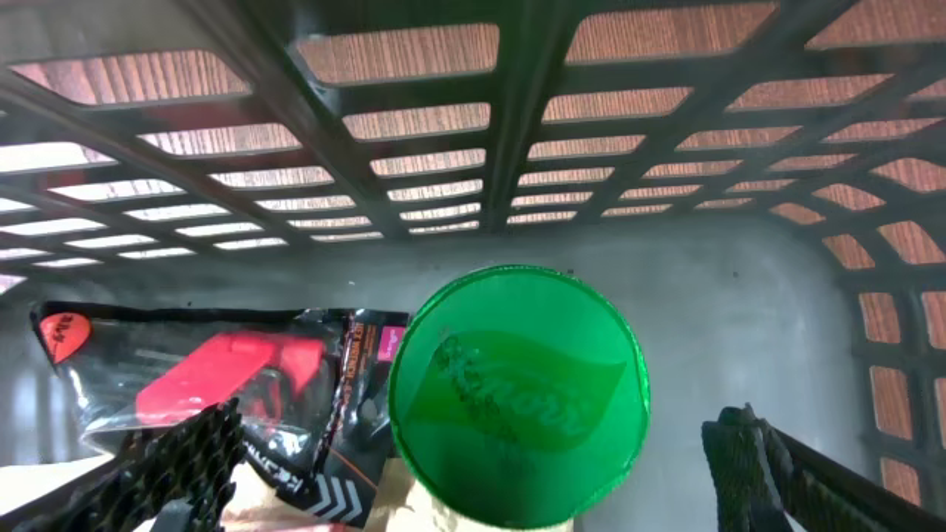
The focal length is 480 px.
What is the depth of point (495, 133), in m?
0.097
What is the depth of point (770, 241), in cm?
19.9
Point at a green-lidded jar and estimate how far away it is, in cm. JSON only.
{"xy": [521, 401], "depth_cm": 11.8}
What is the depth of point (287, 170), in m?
0.109
